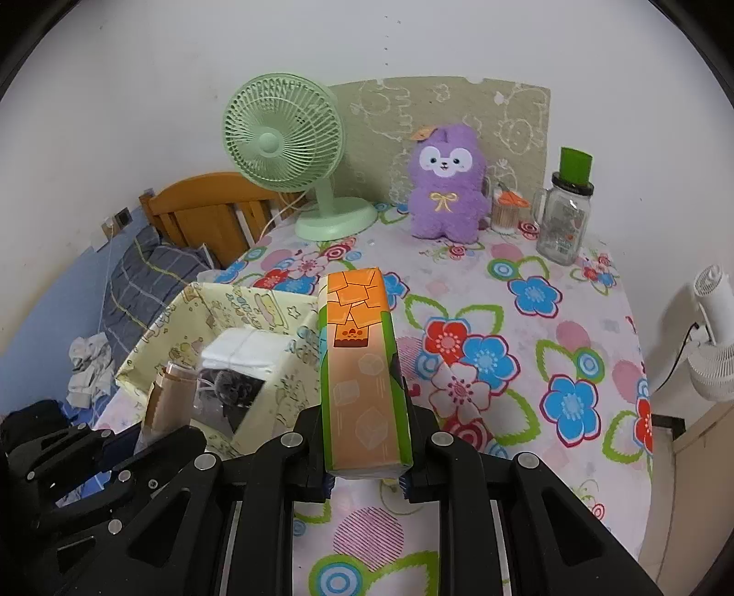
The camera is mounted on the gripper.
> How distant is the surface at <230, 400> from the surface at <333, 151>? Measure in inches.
It comes to 14.4 inches.
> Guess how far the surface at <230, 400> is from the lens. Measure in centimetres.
Roughly 24.1 centimetres from the viewpoint.
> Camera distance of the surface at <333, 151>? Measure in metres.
The depth is 0.379 metres.
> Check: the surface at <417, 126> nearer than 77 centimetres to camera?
Yes
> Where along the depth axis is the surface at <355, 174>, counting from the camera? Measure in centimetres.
Depth: 58.9 centimetres.
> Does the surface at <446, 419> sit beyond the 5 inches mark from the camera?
Yes
